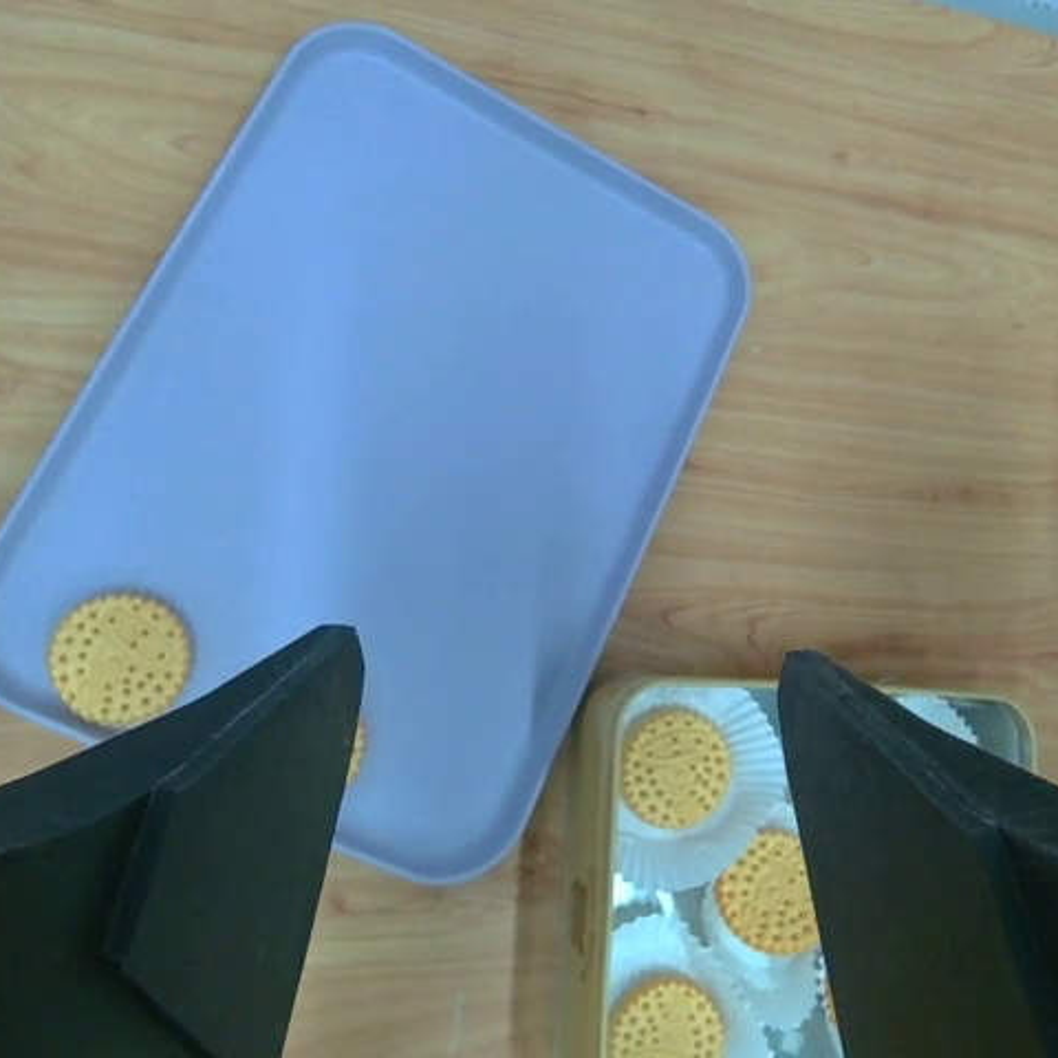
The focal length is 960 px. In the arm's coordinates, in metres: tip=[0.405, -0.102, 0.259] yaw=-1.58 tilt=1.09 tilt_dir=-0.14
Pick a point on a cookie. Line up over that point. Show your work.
Cookie: at (122, 638)
Spot straight below the gripper: (414, 697)
Offset right in the picture ≈ -0.107 m
Offset up in the picture ≈ 0.017 m
Picture right, in the arm's axes = (cos(yaw), sin(yaw)) = (cos(-1.58), sin(-1.58)) = (-0.009, -1.000)
Picture up, in the arm's axes = (-sin(yaw), cos(yaw)) = (1.000, -0.009)
Move = offset right · picture right + offset up · picture up = -0.107 · (-0.009, -1.000) + 0.017 · (1.000, -0.009) = (0.018, 0.107) m
New position = tip + move = (0.405, -0.102) + (0.018, 0.107) = (0.423, 0.005) m
Distance to move = √(0.018² + 0.107²) = 0.109 m
Lined up before the move (within 0.02 m)? 0.109 ≥ 0.02, so no
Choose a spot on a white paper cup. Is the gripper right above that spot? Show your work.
White paper cup: at (666, 858)
Spot straight below the gripper: (414, 697)
Offset right in the picture ≈ 0.102 m
Offset up in the picture ≈ -0.061 m
Picture right, in the arm's axes = (cos(yaw), sin(yaw)) = (cos(-1.58), sin(-1.58)) = (-0.009, -1.000)
Picture up, in the arm's axes = (-sin(yaw), cos(yaw)) = (1.000, -0.009)
Move = offset right · picture right + offset up · picture up = 0.102 · (-0.009, -1.000) + (-0.061) · (1.000, -0.009) = (-0.062, -0.101) m
New position = tip + move = (0.405, -0.102) + (-0.062, -0.101) = (0.343, -0.203) m
Distance to move = √((-0.062)² + (-0.101)²) = 0.119 m
Lined up (within 0.02 m)? 0.119 ≥ 0.02, so no
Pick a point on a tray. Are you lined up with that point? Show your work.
Tray: at (369, 446)
Spot straight below the gripper: (414, 697)
Offset right in the picture ≈ -0.025 m
Offset up in the picture ≈ 0.099 m
Picture right, in the arm's axes = (cos(yaw), sin(yaw)) = (cos(-1.58), sin(-1.58)) = (-0.009, -1.000)
Picture up, in the arm's axes = (-sin(yaw), cos(yaw)) = (1.000, -0.009)
Move = offset right · picture right + offset up · picture up = -0.025 · (-0.009, -1.000) + 0.099 · (1.000, -0.009) = (0.099, 0.024) m
New position = tip + move = (0.405, -0.102) + (0.099, 0.024) = (0.504, -0.078) m
Distance to move = √(0.099² + 0.024²) = 0.102 m
Lined up (within 0.02 m)? 0.102 ≥ 0.02, so no
